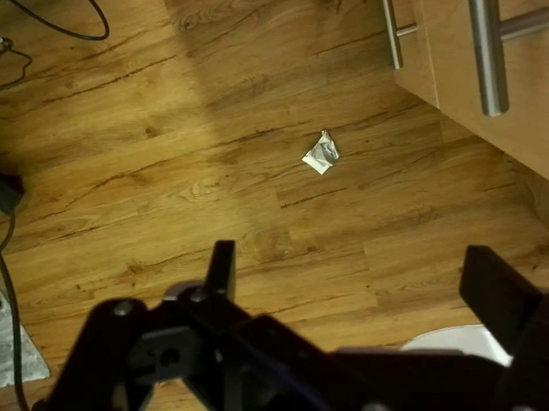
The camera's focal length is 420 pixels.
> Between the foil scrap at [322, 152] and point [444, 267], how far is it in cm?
42.9
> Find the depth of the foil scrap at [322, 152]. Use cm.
96.9
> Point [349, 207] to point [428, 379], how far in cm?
94.2
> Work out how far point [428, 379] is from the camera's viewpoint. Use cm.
8.8
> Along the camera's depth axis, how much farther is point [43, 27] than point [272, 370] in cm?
83.5
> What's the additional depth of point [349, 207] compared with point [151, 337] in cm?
91.0
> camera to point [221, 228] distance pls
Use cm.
106.3
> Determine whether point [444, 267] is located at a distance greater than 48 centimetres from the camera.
Yes.
